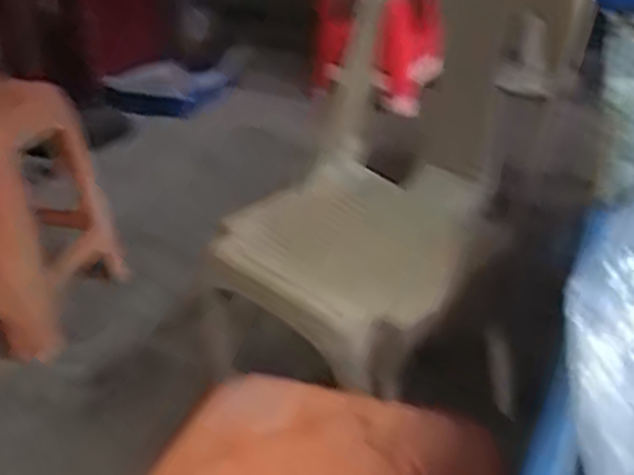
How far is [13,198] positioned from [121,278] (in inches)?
15.17

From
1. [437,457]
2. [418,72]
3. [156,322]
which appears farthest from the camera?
[418,72]

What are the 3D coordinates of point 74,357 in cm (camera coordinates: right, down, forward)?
(-47.6, 23.6, 159.3)

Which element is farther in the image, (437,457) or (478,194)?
(478,194)

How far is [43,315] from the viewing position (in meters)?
1.630

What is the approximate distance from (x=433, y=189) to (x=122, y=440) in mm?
682

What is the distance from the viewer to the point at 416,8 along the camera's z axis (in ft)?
8.281

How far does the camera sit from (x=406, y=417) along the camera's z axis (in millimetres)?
684

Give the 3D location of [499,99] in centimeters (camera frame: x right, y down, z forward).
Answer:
(63.5, -48.1, 273.0)

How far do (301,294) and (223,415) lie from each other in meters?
0.313

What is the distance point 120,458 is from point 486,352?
0.639 metres

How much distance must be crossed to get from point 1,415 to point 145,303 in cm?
43.0

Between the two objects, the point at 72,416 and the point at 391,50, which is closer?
the point at 72,416

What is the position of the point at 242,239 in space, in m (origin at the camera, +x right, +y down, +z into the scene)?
(-0.109, 0.003, 1.170)

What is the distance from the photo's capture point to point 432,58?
264.0 centimetres

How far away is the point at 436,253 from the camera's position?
1288 mm

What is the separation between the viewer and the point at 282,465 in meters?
0.658

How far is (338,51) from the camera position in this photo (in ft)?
9.473

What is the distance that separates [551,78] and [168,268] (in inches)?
52.81

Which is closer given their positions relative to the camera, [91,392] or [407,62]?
[91,392]

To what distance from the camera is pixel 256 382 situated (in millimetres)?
752

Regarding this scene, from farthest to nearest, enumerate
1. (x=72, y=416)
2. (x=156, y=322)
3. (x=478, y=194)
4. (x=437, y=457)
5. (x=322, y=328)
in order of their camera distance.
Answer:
(x=156, y=322)
(x=72, y=416)
(x=478, y=194)
(x=322, y=328)
(x=437, y=457)

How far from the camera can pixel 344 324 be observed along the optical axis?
0.952 m
